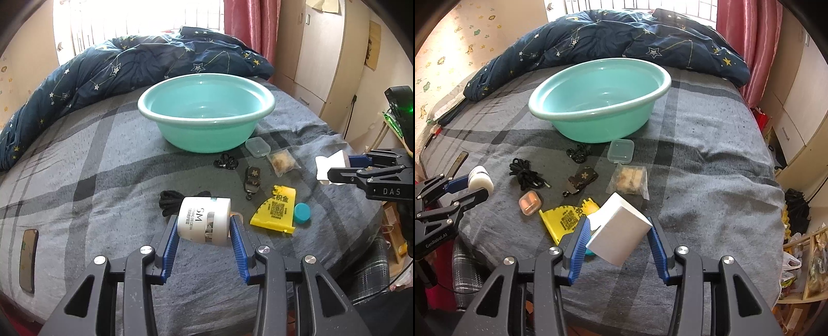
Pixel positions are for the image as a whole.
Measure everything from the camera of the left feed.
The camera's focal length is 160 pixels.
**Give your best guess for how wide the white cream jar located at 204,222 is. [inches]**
The white cream jar located at 204,222: about 1.4 inches.

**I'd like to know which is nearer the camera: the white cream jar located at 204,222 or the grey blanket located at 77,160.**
That would be the white cream jar.

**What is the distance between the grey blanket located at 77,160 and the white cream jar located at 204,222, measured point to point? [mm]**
approx 378 millimeters

